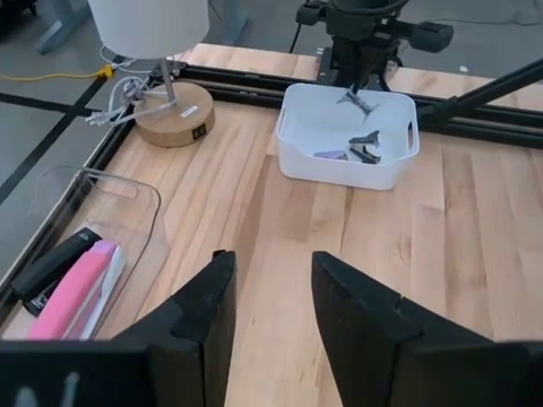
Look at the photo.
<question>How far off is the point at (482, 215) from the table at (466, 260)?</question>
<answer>8.6 centimeters.</answer>
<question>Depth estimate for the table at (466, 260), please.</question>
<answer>50.1 centimeters.</answer>
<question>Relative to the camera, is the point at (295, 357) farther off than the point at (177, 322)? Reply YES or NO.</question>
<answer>YES.</answer>
